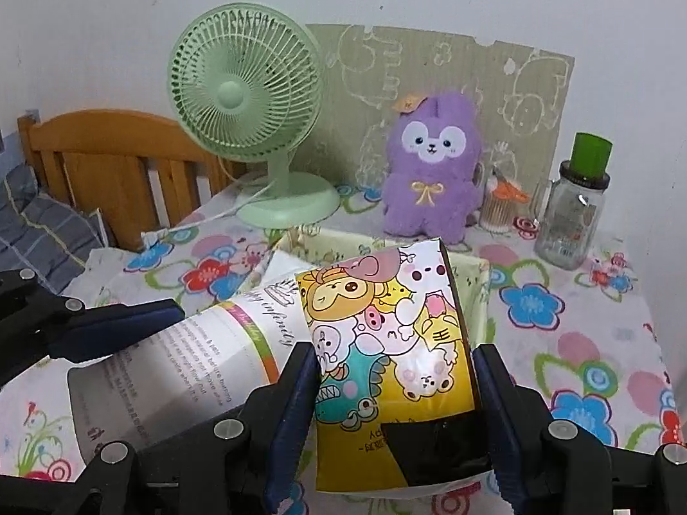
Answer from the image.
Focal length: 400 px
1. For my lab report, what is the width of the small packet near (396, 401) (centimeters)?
4.1 cm
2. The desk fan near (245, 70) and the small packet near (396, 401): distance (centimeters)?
43.3 cm
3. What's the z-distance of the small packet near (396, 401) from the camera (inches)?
3.9 in
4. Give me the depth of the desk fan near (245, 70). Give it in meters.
0.404 m
